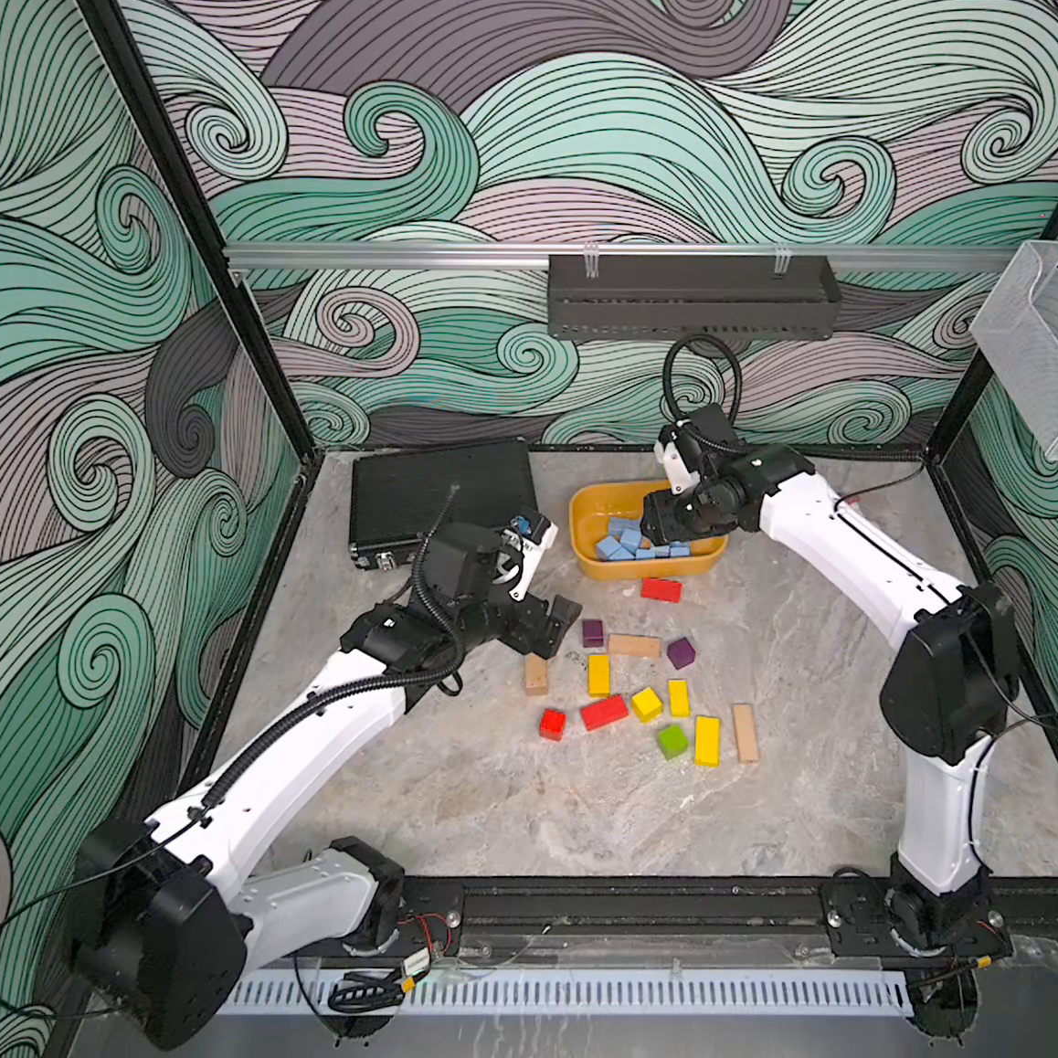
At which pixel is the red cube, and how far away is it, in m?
(551, 722), 0.891 m
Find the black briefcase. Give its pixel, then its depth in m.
(465, 485), 1.109 m
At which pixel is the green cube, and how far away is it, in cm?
(673, 741), 87.3 cm
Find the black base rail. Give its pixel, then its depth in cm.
(453, 922), 74.2 cm
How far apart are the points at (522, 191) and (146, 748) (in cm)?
88.2
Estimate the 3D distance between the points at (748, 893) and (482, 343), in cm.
87.8
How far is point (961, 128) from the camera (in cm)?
85.8
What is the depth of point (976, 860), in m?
0.631
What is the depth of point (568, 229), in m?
0.976
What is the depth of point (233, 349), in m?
1.047
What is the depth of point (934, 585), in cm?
52.8
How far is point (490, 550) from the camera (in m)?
0.610
